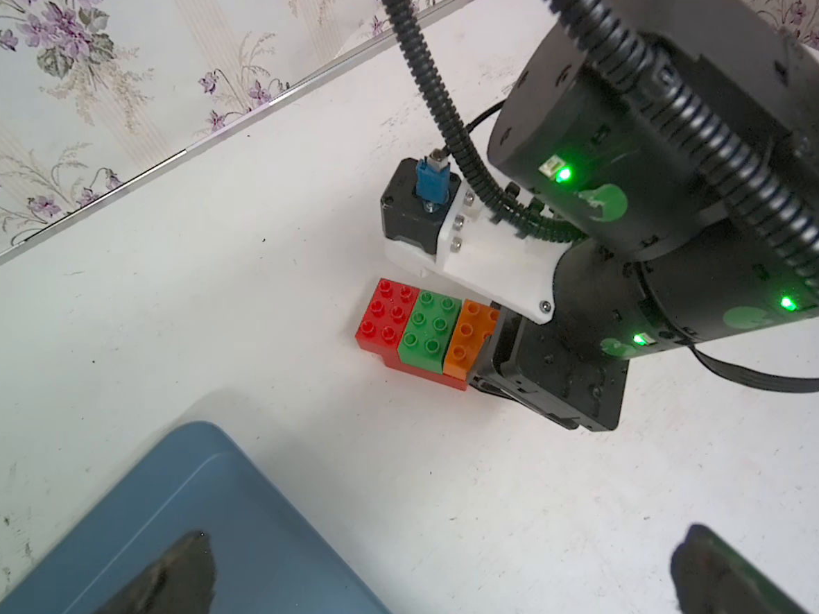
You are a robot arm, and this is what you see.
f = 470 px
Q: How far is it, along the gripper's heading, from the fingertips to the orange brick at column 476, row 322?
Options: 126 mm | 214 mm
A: 214 mm
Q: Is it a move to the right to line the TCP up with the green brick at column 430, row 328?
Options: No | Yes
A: No
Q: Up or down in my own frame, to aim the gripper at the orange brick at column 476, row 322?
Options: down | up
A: down
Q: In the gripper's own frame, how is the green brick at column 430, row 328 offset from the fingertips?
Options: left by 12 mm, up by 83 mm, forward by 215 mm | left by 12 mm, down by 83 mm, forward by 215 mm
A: left by 12 mm, down by 83 mm, forward by 215 mm
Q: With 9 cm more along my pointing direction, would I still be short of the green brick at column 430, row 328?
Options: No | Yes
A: Yes
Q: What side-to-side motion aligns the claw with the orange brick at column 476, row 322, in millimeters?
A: right by 20 mm
